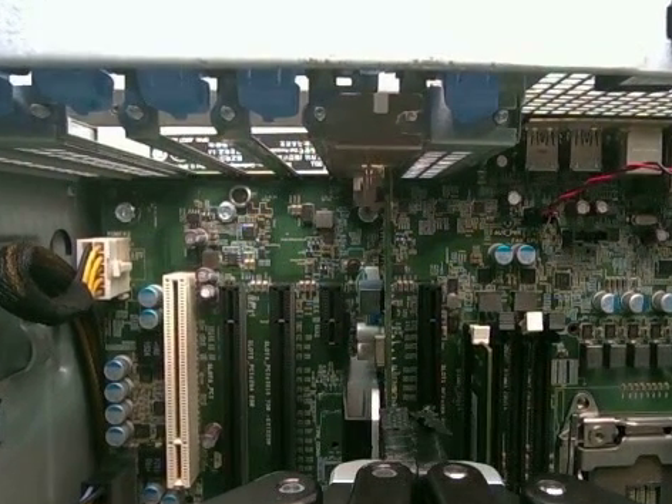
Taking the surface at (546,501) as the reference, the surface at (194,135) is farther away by 0.040 meters.
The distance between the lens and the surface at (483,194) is 0.232 meters.
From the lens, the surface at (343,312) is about 0.236 meters away.
